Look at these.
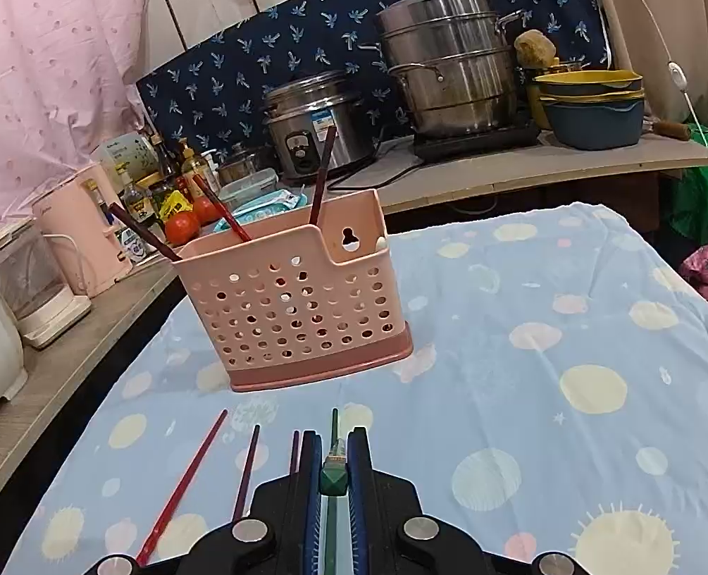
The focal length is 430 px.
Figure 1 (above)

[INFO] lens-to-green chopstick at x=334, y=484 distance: 11 cm.
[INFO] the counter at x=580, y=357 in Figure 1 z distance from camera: 32 cm.
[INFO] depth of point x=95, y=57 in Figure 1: 102 cm.
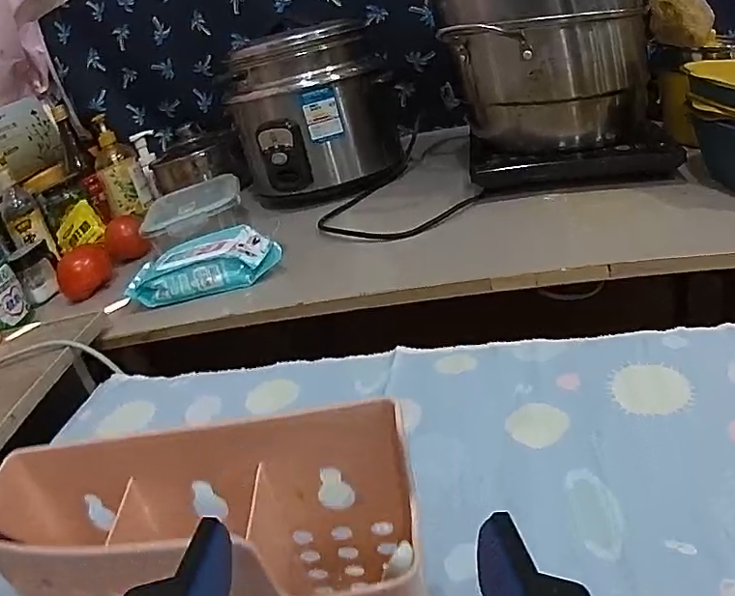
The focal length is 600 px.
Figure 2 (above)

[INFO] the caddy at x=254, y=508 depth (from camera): 23 cm.
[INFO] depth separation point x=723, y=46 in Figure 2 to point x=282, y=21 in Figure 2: 32 cm.
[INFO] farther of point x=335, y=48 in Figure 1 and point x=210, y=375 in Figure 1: Point x=335, y=48 in Figure 1.
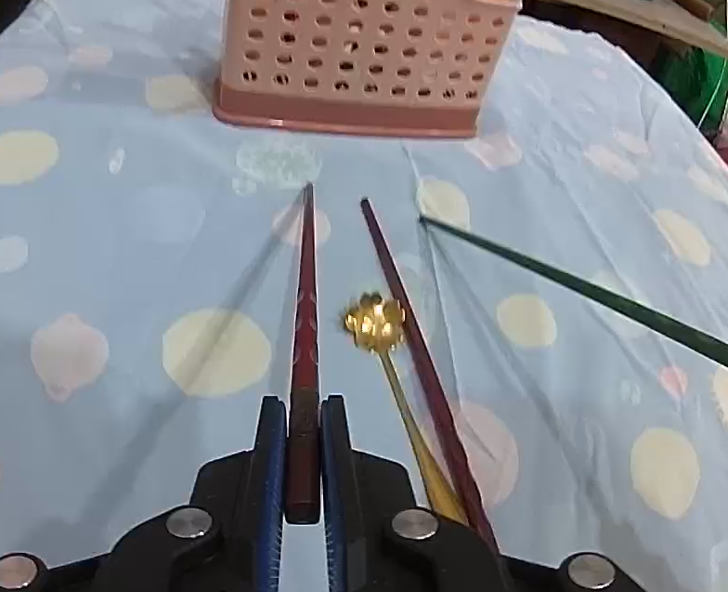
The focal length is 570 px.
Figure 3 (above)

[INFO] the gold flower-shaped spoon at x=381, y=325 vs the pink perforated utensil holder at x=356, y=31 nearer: The gold flower-shaped spoon.
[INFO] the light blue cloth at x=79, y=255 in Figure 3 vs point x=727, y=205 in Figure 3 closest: The light blue cloth at x=79, y=255 in Figure 3.
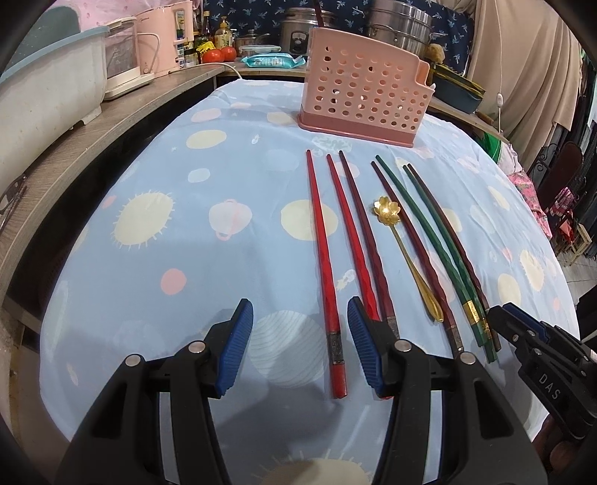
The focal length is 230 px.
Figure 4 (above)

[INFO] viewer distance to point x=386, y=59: 20 cm.
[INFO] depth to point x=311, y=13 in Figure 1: 109 cm.
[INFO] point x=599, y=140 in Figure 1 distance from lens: 73 cm.
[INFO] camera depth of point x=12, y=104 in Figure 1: 77 cm.
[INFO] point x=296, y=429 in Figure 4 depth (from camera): 9 cm.
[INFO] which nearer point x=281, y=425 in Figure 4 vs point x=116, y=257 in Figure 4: Point x=281, y=425 in Figure 4.
